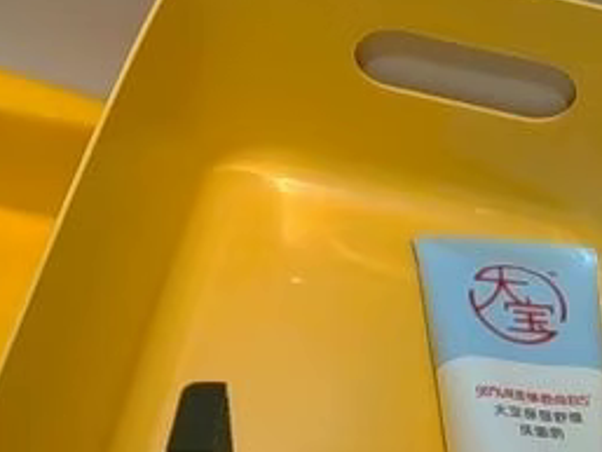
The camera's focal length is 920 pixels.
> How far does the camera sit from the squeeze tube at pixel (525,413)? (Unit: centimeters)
33.4 cm
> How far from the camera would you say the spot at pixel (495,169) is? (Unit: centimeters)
36.6 cm
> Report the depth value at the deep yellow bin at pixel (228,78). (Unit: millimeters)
345 mm
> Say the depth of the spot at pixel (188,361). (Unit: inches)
13.6 in
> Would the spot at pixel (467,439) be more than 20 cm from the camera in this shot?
Yes
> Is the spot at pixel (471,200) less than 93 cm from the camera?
Yes
